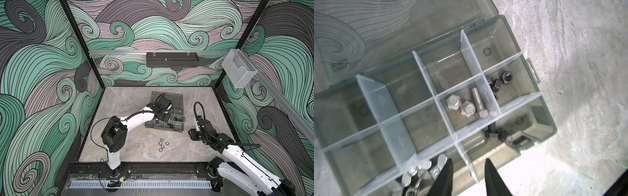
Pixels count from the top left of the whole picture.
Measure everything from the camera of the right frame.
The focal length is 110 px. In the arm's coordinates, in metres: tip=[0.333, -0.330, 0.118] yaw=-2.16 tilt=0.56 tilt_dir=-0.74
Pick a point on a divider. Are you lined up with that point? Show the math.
Divider: pixel (399, 135)
Where the gripper would land: (462, 135)
Error right in the image: about -0.094 m
Error up in the image: about 0.008 m
Image right, in the arm's axes = (cos(yaw), sin(yaw)) = (cos(-2.16), sin(-2.16)) = (-0.556, -0.831)
Image up, in the arm's axes = (-sin(yaw), cos(yaw)) = (0.831, -0.556)
Move = error right * image right + error up * image up = -0.094 * (-0.556, -0.831) + 0.008 * (0.831, -0.556) = (0.059, 0.074) m
Goal = tip + move = (0.333, -0.330) + (0.059, 0.074) = (0.392, -0.256) m
Length of the move = sqrt(0.059^2 + 0.074^2) = 0.095 m
Lined up (within 0.02 m)? 0.095 >= 0.02, so no
